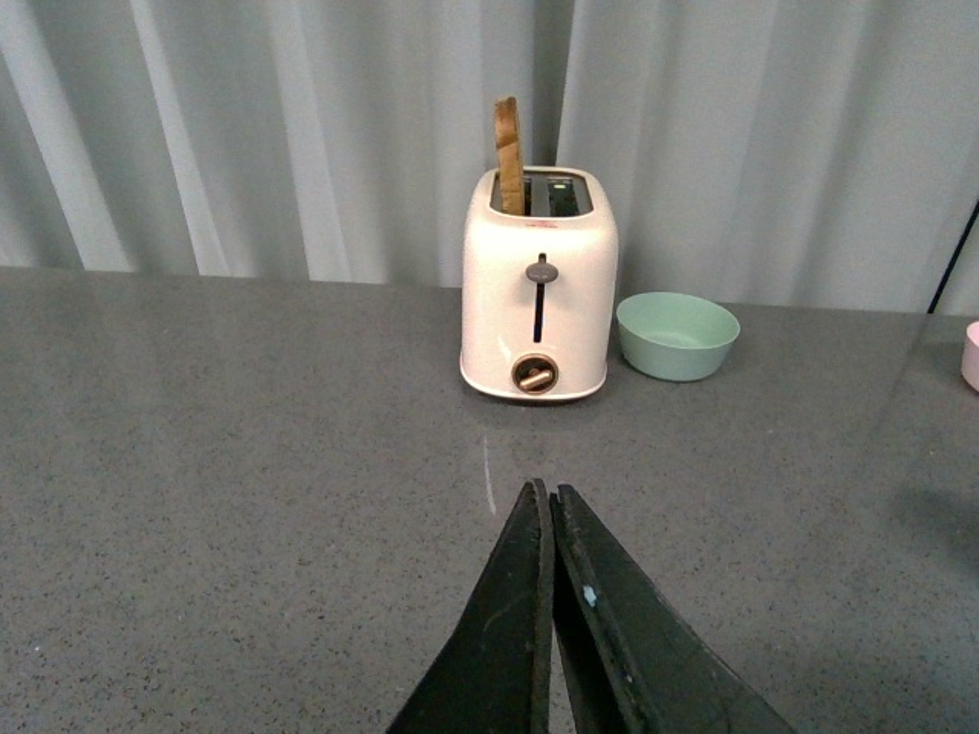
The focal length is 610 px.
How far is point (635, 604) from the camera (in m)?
0.070
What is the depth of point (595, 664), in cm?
7.1
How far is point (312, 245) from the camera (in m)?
0.759
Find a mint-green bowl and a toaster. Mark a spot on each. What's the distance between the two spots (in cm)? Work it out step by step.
Mint-green bowl: pixel (689, 329), depth ≈ 65.8 cm
Toaster: pixel (539, 268), depth ≈ 45.7 cm
Offset in the image plane ≈ 18.1 cm
Depth offset = 65.8 - 45.7 = 20.1 cm
Distance = √(offset in the image plane² + depth offset²) = √(18.1² + 20.1²) = 27.0 cm
